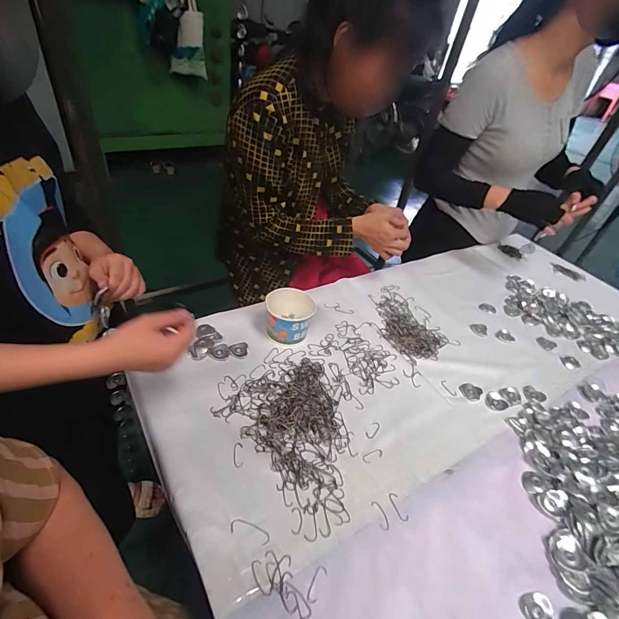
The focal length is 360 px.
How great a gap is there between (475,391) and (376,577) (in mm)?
370

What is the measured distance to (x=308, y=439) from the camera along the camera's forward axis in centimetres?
53.7

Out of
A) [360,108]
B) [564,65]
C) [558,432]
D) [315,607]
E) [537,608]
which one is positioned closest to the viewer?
[315,607]

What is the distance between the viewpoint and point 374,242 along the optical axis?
80.8 centimetres

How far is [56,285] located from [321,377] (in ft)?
1.43

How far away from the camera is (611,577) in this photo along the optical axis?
0.46 metres

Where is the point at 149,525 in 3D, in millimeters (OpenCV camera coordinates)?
(-493, 663, 1054)

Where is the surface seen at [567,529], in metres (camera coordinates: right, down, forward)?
(0.342, 0.295, 0.496)

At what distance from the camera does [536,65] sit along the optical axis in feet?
2.59

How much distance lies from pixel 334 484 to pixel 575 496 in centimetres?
34.0

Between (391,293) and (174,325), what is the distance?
1.838 feet

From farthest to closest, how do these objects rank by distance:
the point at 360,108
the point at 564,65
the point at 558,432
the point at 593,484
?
the point at 564,65
the point at 360,108
the point at 558,432
the point at 593,484

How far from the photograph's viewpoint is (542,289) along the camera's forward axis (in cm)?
93.5

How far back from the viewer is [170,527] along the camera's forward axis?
1.05 metres

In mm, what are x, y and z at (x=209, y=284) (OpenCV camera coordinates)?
(-424, -103, 1479)

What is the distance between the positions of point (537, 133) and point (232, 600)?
1.10m

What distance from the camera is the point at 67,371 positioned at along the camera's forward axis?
0.39 meters

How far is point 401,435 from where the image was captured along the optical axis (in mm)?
573

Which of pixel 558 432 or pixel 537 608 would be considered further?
pixel 558 432

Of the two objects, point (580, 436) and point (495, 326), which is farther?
point (495, 326)

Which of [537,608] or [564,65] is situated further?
[564,65]

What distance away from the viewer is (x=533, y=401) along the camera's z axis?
0.67m

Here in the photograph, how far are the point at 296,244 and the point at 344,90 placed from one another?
1.033 feet
